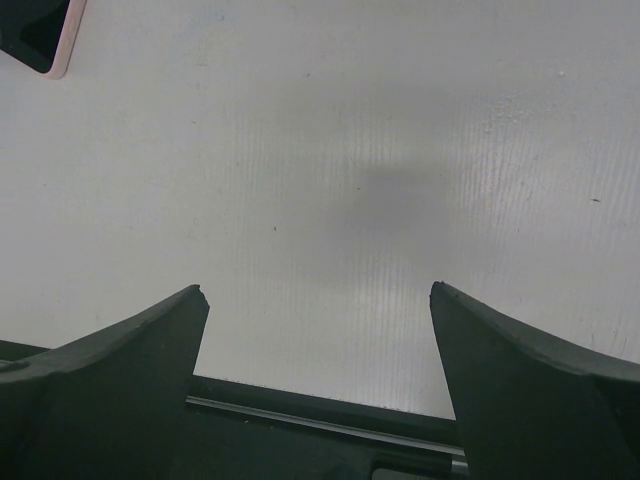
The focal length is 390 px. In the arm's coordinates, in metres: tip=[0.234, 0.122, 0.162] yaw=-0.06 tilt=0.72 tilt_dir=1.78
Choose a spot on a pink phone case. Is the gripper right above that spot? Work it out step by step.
Pink phone case: at (61, 55)
Spot straight below the gripper: (366, 231)
Error right in the picture ≈ -0.251 m
Error up in the picture ≈ 0.139 m
Picture right, in the arm's axes = (cos(yaw), sin(yaw)) = (cos(-0.06), sin(-0.06)) = (0.998, -0.060)
Picture up, in the arm's axes = (-sin(yaw), cos(yaw)) = (0.060, 0.998)
Move = error right × picture right + error up × picture up = -0.251 × (0.998, -0.060) + 0.139 × (0.060, 0.998) = (-0.242, 0.154) m
Target = tip + move = (0.234, 0.122) + (-0.242, 0.154) = (-0.008, 0.276) m
Distance to move = √((-0.242)² + 0.154²) = 0.287 m
Lined up (within 0.02 m)? 0.287 ≥ 0.02, so no
